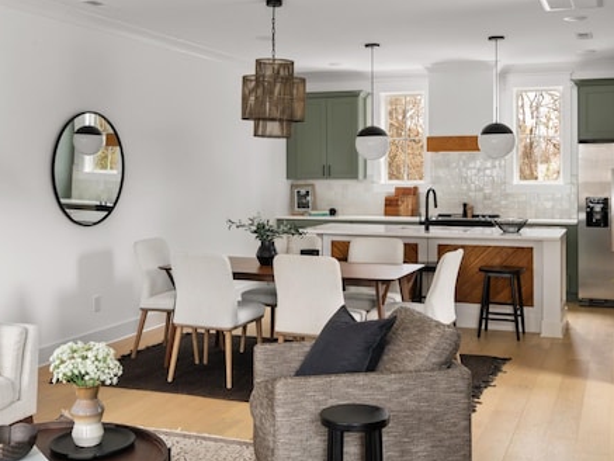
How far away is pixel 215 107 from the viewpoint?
8289 mm

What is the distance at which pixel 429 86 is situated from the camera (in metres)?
9.25

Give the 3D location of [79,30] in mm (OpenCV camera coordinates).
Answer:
(-1709, -1504, 6220)

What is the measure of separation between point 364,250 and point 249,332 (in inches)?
49.6

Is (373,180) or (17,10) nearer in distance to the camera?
(17,10)

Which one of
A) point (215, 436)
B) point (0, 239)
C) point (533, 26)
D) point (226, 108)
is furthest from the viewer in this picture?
point (226, 108)

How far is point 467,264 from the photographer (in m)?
7.22

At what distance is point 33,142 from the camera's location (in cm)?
579

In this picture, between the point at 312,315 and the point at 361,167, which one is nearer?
the point at 312,315

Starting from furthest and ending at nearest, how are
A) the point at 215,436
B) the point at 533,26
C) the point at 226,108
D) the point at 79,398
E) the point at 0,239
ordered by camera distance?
1. the point at 226,108
2. the point at 533,26
3. the point at 0,239
4. the point at 215,436
5. the point at 79,398

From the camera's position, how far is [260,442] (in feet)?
11.2

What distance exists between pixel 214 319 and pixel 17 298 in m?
1.41

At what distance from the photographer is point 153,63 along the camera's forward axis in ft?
23.5

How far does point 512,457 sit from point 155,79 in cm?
459

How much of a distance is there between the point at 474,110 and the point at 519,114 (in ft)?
2.37

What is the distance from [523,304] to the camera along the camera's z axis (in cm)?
707

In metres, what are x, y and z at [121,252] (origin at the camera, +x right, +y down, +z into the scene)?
(-1.52, 0.18, 6.83)

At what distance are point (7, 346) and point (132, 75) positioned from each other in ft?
10.7

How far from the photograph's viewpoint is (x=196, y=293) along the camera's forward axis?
5426 millimetres

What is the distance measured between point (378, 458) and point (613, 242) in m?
6.34

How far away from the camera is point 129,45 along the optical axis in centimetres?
683

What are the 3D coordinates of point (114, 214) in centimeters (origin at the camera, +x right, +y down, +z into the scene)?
(-155, -13, 671)
